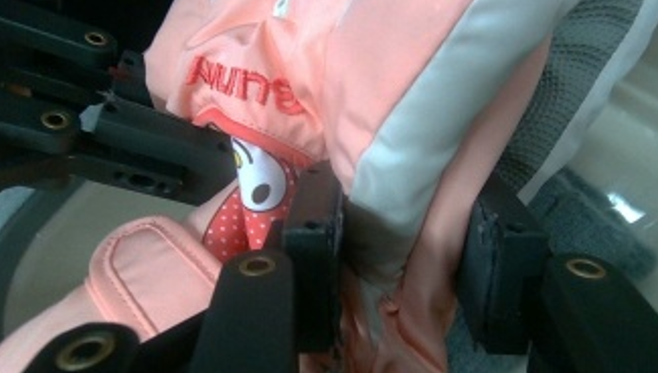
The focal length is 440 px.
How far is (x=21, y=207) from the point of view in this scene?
18.1 cm

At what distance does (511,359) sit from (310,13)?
139 millimetres

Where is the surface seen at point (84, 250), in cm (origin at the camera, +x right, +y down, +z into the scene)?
(-10.7, 2.8, 19.9)

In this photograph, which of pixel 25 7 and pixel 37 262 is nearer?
pixel 25 7

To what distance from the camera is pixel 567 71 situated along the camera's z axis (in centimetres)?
9.4

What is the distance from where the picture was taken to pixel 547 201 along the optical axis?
0.17 metres

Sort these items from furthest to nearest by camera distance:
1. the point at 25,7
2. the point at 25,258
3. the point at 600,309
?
the point at 25,258 → the point at 25,7 → the point at 600,309

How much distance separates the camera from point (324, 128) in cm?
8.8

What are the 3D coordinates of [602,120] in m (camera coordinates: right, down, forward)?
(0.112, -0.027, 0.173)

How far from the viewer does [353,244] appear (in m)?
0.09

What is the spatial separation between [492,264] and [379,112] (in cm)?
3.3

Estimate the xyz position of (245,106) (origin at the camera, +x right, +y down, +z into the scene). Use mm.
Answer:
(-16, -16, 89)

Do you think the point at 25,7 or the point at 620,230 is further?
the point at 620,230

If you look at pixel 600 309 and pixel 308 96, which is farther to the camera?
pixel 308 96

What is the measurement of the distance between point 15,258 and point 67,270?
0.066 feet

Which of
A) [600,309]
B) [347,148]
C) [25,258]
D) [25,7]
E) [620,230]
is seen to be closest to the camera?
[600,309]

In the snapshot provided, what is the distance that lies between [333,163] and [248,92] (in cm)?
2.2

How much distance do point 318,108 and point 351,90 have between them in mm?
12

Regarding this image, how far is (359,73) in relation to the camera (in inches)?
3.00

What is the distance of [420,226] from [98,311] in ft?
0.21

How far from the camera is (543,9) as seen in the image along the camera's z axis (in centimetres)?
6.3

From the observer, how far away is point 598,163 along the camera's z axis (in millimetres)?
168

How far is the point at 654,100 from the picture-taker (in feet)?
0.54
